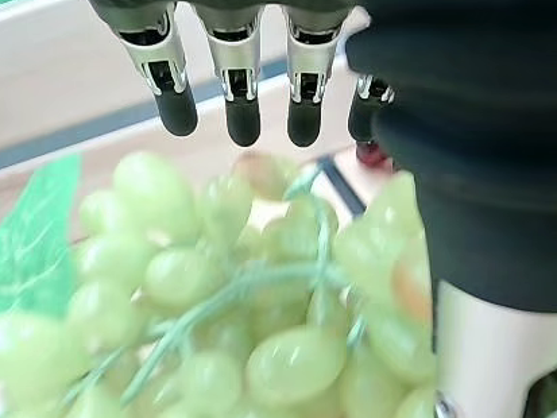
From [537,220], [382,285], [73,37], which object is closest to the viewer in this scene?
[537,220]

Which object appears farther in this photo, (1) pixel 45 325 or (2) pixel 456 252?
(1) pixel 45 325

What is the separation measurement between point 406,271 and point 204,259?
77 millimetres

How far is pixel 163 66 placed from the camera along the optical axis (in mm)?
144

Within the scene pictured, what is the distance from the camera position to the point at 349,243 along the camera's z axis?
0.151m

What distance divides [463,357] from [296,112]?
4.70 inches

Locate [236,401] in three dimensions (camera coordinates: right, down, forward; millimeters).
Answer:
(-15, 69, 145)

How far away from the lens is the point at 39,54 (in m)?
0.254

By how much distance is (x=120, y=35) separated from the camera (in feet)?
0.411

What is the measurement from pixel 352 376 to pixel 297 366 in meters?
0.022

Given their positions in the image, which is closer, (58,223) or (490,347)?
(490,347)

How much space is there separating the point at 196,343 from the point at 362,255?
0.072 meters

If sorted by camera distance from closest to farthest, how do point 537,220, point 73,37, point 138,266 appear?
point 537,220 < point 138,266 < point 73,37

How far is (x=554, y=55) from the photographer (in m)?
0.043

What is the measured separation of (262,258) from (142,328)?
0.181 ft

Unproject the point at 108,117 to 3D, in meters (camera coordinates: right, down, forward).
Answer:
(-0.106, -0.056, 0.283)

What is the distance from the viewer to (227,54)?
15.2 centimetres

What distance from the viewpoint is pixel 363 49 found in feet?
0.191

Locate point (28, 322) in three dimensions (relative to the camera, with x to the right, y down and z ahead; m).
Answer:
(-0.093, 0.043, 0.160)

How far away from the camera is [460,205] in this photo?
0.176 ft

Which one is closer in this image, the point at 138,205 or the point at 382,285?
the point at 382,285

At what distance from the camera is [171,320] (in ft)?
0.540

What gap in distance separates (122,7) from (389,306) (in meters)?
0.110
